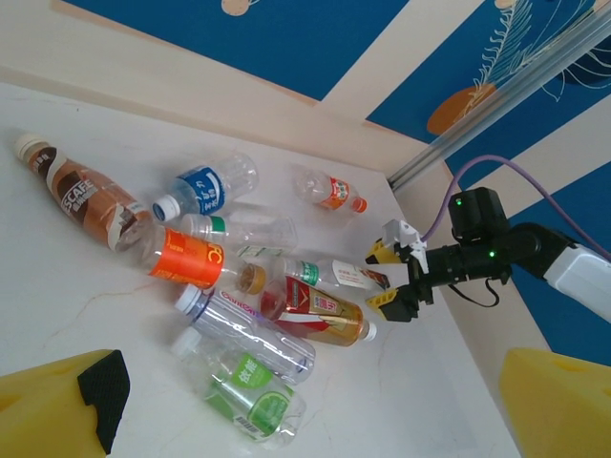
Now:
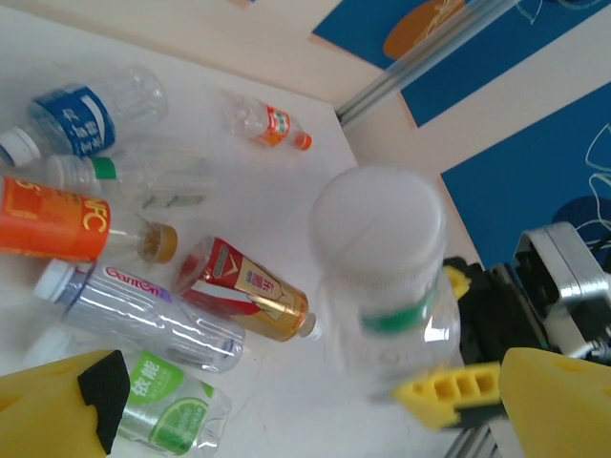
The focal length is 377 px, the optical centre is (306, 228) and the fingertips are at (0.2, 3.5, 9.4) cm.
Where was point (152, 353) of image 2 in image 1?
[251, 355]
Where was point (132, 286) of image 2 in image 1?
[237, 306]
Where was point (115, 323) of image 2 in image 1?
[226, 332]
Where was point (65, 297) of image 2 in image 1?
[194, 311]
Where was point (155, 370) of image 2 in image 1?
[254, 367]
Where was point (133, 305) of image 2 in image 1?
[238, 320]
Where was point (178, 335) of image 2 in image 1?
[267, 348]
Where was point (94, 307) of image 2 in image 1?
[213, 319]
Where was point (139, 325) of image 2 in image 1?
[242, 336]
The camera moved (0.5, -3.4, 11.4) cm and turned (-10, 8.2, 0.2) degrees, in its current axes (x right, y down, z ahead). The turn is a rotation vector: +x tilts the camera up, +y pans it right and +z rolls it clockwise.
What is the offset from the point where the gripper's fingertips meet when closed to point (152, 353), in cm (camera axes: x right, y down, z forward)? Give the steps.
Same point in image 1: (251, 355)
Lens distortion: small
With the camera's turn undone = (251, 355) rotated by (10, -8.2, -0.2) degrees = (198, 288)
Disparity in y = 288 - 353 = -65 px
Pixels from centre = 288 - 228 = 60 px
Depth = (focal length × move down - pixels from centre × move ahead) / disparity = (377 × (-3.4) - 60 × 11.4) / (-65) = (-1281.8 - 684) / (-65) = -1965.8 / (-65) = 30.2 cm
Right of the camera = (x - centre x) × depth / focal length = (152 - 306) × 30.2 / 377 = -12.3 cm
Down from the camera = (y - centre y) × depth / focal length = (353 - 228) × 30.2 / 377 = 10.0 cm
From the fingertips = (right, down, depth) - fingertips = (-12.3, 10.0, 30.2) - (0.2, 3.5, 9.4) = (-12.5, 6.5, 20.8) cm
Between the fingers? no
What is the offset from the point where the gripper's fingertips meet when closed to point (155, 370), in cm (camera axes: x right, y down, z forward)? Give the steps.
Same point in image 1: (254, 367)
Lens distortion: small
With the camera's turn undone = (254, 367) rotated by (10, -8.2, -0.2) degrees = (202, 299)
Disparity in y = 299 - 370 = -71 px
Pixels from centre = 299 - 228 = 71 px
Depth = (focal length × move down - pixels from centre × move ahead) / disparity = (377 × (-3.4) - 71 × 11.4) / (-71) = (-1281.8 - 809.4) / (-71) = -2091.2 / (-71) = 29.5 cm
Right of the camera ≈ -11.9 cm
Down from the camera ≈ 11.2 cm
From the fingertips = (right, down, depth) - fingertips = (-11.9, 11.2, 29.5) - (0.2, 3.5, 9.4) = (-12.1, 7.7, 20.1) cm
Between the fingers? no
